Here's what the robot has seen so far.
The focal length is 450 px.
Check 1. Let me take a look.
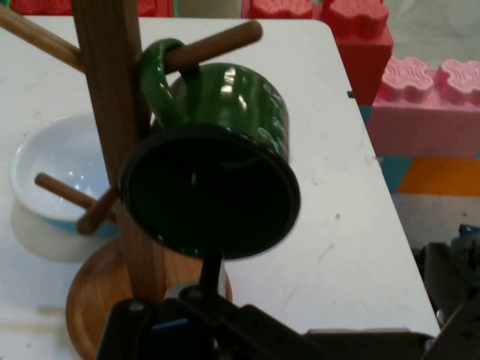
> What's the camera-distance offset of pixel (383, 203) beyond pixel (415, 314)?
86 mm
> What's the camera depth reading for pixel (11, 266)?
456 mm
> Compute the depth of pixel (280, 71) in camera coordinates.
684 mm
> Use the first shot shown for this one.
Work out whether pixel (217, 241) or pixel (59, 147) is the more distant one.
pixel (59, 147)
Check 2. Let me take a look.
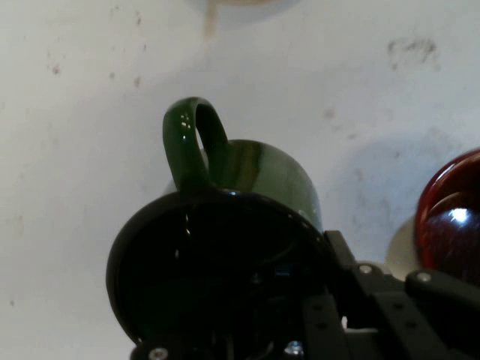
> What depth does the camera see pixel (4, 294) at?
420 mm
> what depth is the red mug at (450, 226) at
322 mm
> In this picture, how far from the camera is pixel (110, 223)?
405 mm
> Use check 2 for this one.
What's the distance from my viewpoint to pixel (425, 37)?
362 mm
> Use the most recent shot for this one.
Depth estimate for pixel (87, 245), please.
407 mm
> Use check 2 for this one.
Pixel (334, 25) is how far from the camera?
387 mm
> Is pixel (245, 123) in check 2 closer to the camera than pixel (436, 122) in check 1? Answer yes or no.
yes
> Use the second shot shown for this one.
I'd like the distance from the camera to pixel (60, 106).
445 mm
